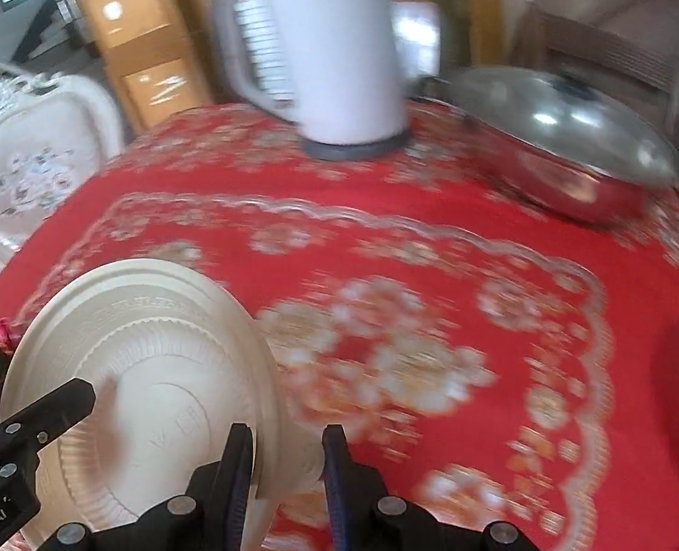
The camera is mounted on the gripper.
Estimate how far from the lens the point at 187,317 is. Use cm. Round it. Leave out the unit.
16
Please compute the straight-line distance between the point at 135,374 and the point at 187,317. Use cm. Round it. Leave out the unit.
4
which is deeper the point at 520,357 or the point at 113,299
point at 520,357
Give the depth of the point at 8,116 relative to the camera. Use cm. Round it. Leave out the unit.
54
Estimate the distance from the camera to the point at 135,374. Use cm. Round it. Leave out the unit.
16
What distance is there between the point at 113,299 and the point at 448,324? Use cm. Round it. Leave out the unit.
20
